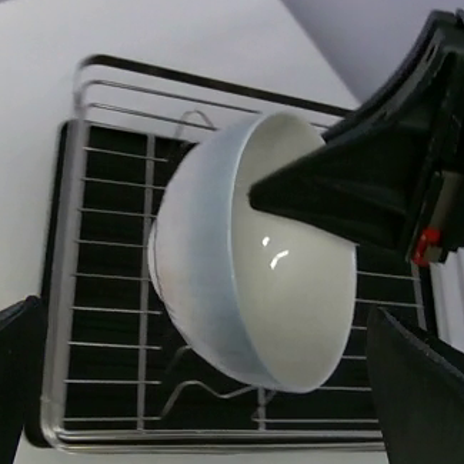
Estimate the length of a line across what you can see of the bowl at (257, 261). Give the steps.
Real size ~ 11.2 cm
Opposite edges: (213, 134), (292, 391)
Size in pixels = sqrt((292 - 213)**2 + (391 - 134)**2) = 269 px
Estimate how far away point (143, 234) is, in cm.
51.0
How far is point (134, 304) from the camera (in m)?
0.490
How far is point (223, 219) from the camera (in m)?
0.206
